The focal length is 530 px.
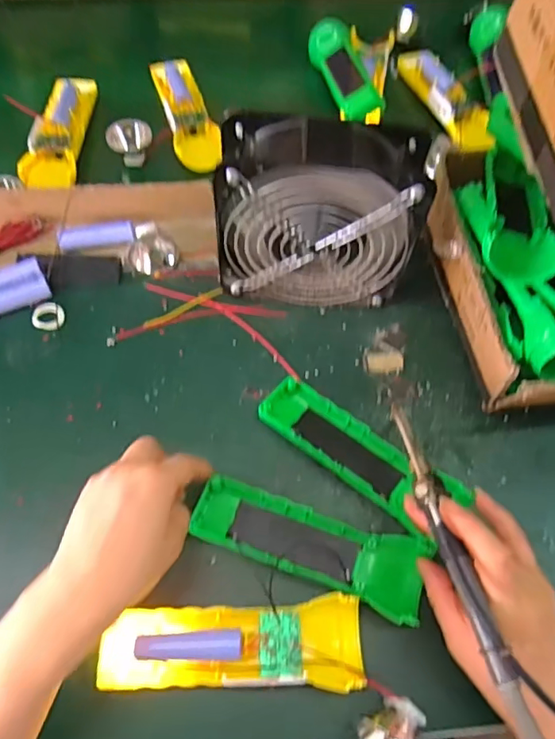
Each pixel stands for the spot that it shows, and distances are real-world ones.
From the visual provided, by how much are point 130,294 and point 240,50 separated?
0.630 metres

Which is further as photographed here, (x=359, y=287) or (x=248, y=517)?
(x=359, y=287)

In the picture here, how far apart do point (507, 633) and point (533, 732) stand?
4.4cm

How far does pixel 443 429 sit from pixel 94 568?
0.901 feet

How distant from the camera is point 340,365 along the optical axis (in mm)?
447

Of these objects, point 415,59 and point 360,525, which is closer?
point 360,525

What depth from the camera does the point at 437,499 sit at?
1.039ft

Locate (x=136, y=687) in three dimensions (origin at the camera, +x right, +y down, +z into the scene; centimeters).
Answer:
(-8.5, 19.2, 32.1)

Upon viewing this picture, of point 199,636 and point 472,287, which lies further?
point 472,287

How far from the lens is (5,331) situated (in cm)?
44.7

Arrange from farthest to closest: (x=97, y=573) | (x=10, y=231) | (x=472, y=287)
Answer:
(x=10, y=231)
(x=472, y=287)
(x=97, y=573)

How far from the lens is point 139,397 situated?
426 mm

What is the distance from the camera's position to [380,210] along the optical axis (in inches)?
14.44

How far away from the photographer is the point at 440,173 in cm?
44.4

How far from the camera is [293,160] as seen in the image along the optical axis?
34.9 centimetres

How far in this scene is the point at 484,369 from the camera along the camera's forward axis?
40.1cm

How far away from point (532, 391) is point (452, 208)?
0.164 m

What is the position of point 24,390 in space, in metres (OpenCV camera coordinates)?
(-0.203, 0.017, 0.427)

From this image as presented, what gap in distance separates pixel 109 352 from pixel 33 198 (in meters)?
0.159

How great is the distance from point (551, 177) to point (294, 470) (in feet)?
0.839

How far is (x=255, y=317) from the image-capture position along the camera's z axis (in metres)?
0.465

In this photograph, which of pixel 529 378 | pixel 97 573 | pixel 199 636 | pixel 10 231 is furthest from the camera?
pixel 10 231

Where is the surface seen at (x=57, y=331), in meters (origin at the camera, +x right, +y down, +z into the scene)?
(-0.186, -0.032, 0.452)
